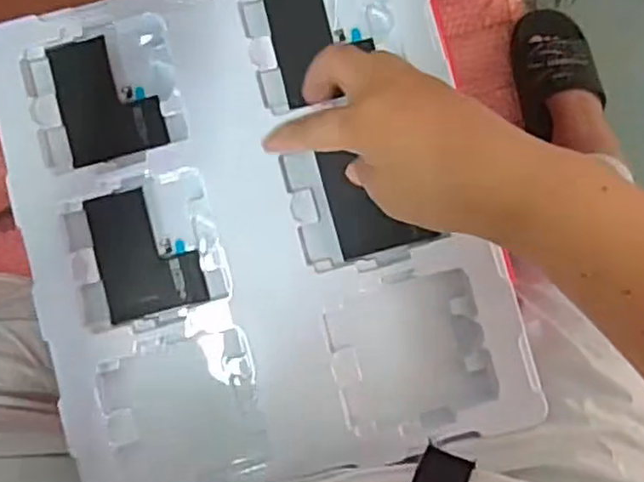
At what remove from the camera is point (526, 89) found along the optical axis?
3.029 feet

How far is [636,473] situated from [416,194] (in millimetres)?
230

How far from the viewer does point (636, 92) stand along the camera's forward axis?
3.125 feet

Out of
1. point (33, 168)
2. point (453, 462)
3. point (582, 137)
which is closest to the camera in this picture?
point (453, 462)

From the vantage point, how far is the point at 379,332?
0.42 metres

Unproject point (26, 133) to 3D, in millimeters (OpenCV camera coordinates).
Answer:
(-182, -67, 413)

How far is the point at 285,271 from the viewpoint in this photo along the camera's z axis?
1.372 ft

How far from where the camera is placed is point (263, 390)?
0.42 meters

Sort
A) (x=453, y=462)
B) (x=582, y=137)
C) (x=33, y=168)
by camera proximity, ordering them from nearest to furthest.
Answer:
(x=453, y=462) < (x=33, y=168) < (x=582, y=137)

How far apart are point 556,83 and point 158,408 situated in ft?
2.20

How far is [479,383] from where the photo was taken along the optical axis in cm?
41.9

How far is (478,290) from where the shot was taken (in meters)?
0.41

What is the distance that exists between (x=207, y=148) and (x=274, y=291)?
9.7 cm

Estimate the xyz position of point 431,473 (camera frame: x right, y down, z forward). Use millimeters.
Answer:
(53, 111, 340)

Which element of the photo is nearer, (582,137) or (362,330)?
(362,330)

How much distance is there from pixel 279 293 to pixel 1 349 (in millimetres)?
239

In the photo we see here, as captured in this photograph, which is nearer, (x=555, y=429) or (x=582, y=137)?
(x=555, y=429)

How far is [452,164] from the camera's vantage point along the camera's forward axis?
290 millimetres

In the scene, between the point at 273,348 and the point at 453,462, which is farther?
the point at 273,348

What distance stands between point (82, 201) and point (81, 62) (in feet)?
0.29

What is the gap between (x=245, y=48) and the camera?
1.347 ft

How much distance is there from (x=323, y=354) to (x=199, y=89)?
0.584 feet

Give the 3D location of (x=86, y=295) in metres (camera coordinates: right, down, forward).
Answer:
(-0.144, 0.032, 0.420)
